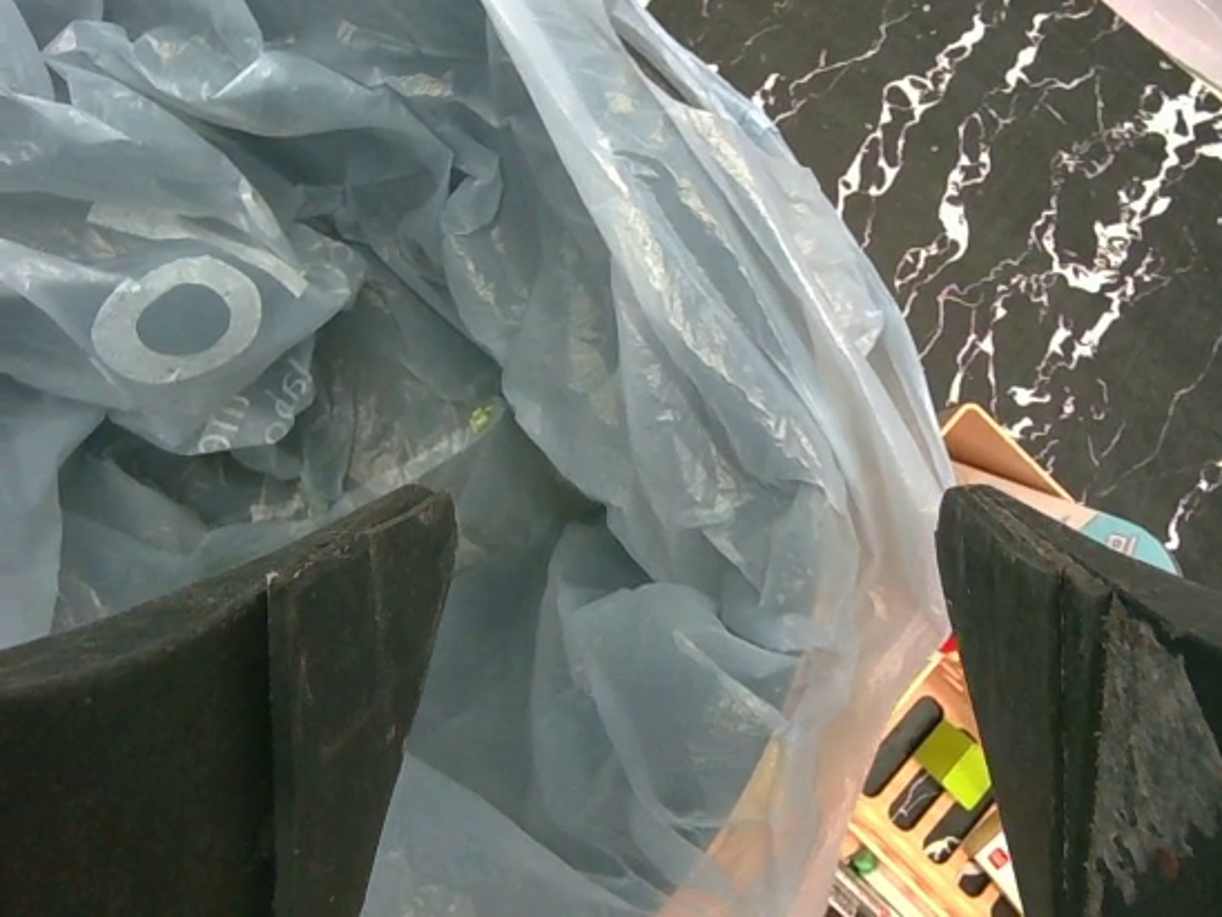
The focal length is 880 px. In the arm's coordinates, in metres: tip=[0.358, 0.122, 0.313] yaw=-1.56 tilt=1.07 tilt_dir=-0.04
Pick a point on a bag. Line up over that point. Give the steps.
Bag: at (498, 192)
Where the gripper would land: (656, 500)
Gap right in the picture ~ -0.041 m
Gap up in the picture ~ 0.087 m
Picture right, in the arm's axes = (cos(yaw), sin(yaw)) = (cos(-1.56), sin(-1.56)) = (0.011, -1.000)
Picture up, in the arm's axes = (-sin(yaw), cos(yaw)) = (1.000, 0.011)
Move = gap right * picture right + gap up * picture up = -0.041 * (0.011, -1.000) + 0.087 * (1.000, 0.011) = (0.087, 0.042) m
Target = tip + move = (0.358, 0.122) + (0.087, 0.042) = (0.445, 0.164) m
Distance to move = sqrt(0.087**2 + 0.042**2) = 0.097 m
Lined up already (within 0.02 m)? 0.097 >= 0.02, so no
